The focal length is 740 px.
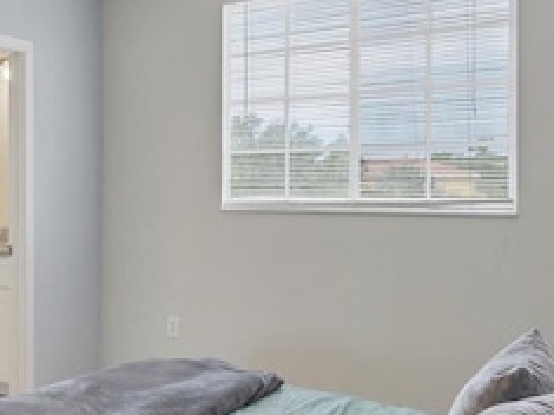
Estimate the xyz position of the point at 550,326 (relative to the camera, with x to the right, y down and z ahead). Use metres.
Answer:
(1.16, 0.52, 3.59)

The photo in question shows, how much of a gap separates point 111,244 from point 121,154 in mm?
570

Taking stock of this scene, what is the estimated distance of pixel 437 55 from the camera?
3.85 m

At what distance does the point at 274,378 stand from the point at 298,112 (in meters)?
1.85

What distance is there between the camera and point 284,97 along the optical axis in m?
4.20

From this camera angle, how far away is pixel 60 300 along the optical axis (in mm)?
4306

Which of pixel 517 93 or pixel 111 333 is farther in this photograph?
pixel 111 333

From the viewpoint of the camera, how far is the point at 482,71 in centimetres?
376

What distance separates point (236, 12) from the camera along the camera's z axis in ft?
14.0

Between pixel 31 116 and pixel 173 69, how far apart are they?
90cm

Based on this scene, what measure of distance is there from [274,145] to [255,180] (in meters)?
0.23

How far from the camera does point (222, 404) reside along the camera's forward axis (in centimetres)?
234

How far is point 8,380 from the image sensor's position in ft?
14.2

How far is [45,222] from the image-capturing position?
419 cm

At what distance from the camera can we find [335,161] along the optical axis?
13.4 ft

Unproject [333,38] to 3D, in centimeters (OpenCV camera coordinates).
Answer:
(27, -89, 407)

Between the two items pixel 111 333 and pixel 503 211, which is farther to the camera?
pixel 111 333

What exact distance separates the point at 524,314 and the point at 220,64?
6.66 ft

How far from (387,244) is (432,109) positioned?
0.69m

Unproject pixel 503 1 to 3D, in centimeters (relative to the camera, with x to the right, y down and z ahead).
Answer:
(100, -95, 371)
